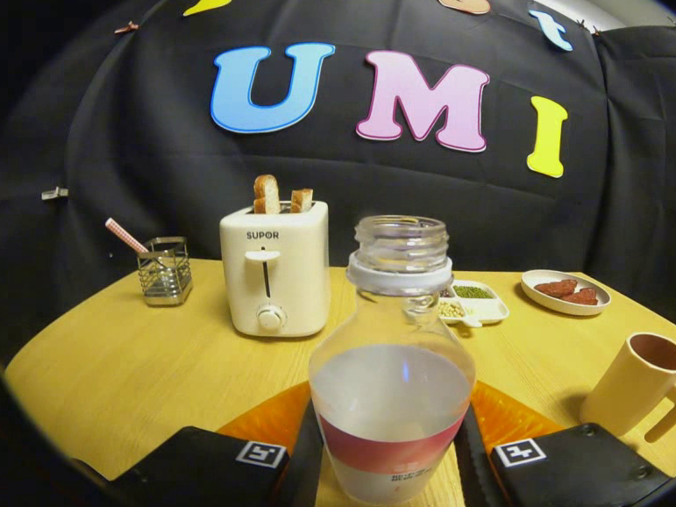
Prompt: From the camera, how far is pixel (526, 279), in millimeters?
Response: 509

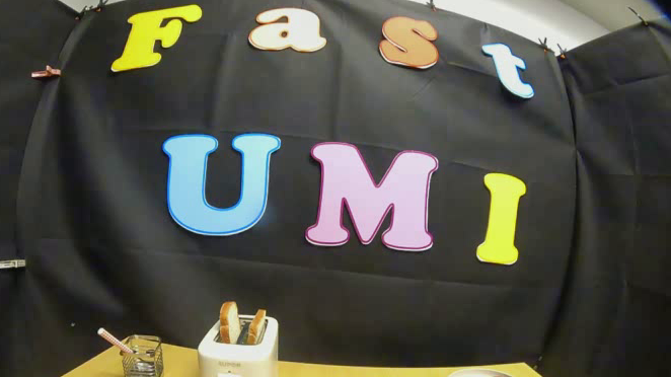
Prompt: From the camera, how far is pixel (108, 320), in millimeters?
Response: 724

